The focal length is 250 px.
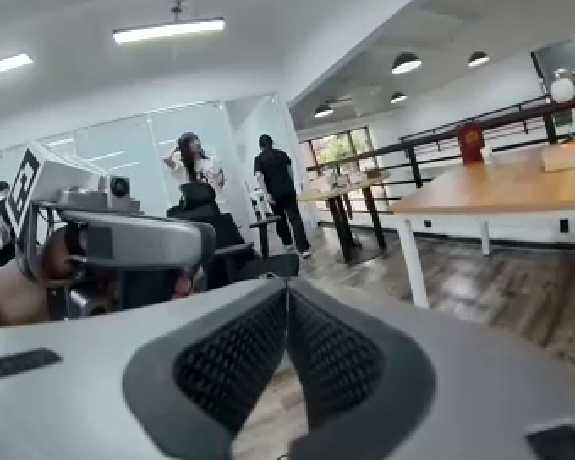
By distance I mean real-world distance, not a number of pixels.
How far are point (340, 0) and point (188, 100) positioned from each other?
2.676 m

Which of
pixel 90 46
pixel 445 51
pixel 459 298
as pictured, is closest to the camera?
pixel 459 298

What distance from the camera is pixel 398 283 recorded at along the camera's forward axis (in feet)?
6.861

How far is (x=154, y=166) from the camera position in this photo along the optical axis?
11.233 ft

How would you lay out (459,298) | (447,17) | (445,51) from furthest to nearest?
(445,51), (447,17), (459,298)

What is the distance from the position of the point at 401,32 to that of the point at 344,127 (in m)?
3.336

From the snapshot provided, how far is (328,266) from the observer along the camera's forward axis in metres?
2.905

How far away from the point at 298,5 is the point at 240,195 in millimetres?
3121

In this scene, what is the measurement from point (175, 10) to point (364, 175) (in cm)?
257.1

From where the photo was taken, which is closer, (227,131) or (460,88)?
(227,131)

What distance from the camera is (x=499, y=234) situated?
183.6cm

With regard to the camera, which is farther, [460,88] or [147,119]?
[460,88]

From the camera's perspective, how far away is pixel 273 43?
3.801m

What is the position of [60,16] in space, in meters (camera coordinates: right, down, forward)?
(-3.067, -2.536, 1.861)

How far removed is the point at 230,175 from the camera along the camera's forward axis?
3.860 metres

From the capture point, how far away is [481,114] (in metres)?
5.905

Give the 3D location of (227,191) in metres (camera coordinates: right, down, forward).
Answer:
(-0.925, -0.561, 3.861)

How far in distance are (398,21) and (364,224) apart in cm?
272.9

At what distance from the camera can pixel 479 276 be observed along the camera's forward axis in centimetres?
164.7

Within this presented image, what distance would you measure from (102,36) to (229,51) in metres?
2.099

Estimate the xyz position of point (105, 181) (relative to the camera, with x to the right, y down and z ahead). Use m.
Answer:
(-0.161, -0.034, 0.196)

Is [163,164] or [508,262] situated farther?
[163,164]

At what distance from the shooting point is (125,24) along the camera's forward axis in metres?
2.514
